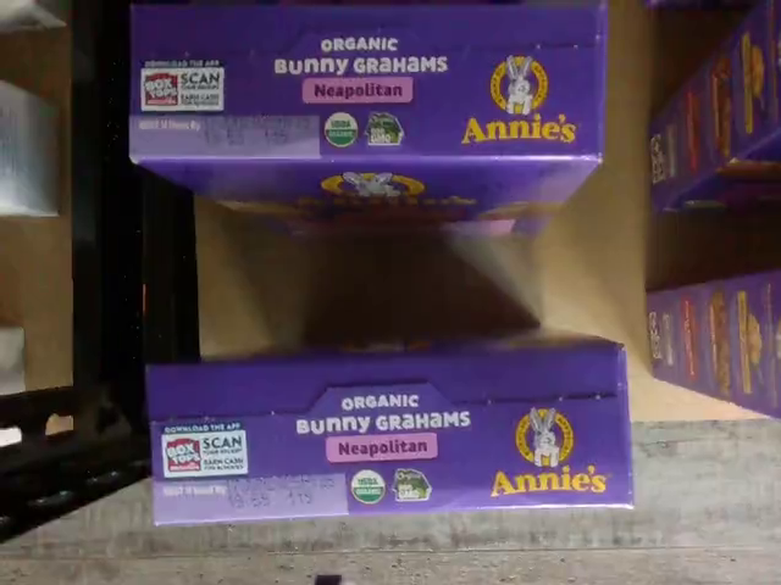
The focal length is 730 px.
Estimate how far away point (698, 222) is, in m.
0.394
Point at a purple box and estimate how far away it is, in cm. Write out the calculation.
Pixel: (508, 423)
Edges: (151, 439), (627, 420)
Apparent size = sqrt((627 - 151)**2 + (439 - 420)**2) = 476 px
True size ~ 13.4 cm
Depth = focal length * true size / apparent size = 730 * 13.4 / 476 = 20.6 cm
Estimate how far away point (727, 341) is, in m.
0.271
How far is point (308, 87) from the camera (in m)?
0.210
